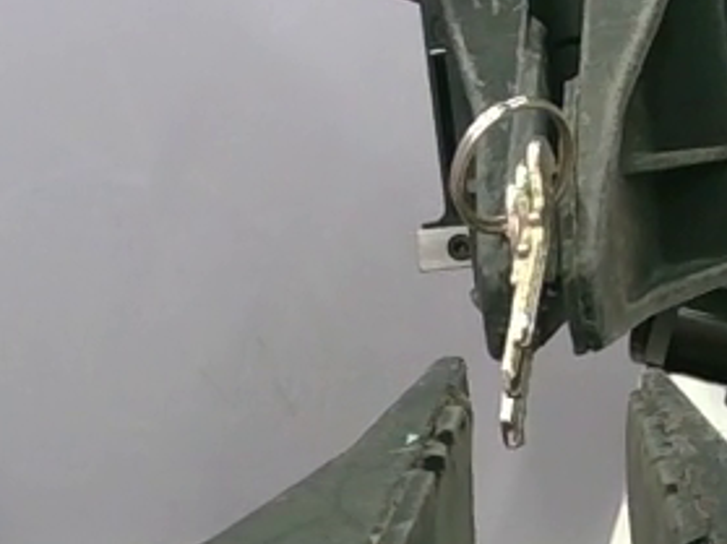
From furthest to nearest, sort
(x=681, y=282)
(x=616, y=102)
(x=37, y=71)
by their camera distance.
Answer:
(x=37, y=71)
(x=681, y=282)
(x=616, y=102)

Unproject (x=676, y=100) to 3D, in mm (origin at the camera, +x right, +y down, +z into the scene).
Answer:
(61, -33, 212)

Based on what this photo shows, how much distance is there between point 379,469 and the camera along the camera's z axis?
0.350 feet

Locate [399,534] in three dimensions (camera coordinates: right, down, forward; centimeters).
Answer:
(0.3, 2.1, 9.0)

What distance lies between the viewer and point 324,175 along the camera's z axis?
750 mm

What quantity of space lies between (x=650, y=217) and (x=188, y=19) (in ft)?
1.82

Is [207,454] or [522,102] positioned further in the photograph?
[207,454]

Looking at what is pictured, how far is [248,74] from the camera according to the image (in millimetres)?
728

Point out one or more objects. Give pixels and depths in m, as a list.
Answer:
- key (525, 274): 0.150 m

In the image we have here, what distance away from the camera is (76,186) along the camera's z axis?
0.76 meters

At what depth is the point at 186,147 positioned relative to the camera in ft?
2.46

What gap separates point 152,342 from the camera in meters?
0.80

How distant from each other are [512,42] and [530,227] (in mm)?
52

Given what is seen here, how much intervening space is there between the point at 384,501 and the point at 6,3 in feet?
2.25

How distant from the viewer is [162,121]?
74.3cm

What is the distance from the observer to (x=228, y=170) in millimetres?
753

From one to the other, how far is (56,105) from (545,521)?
0.45m

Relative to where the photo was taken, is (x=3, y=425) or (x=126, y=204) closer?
(x=126, y=204)
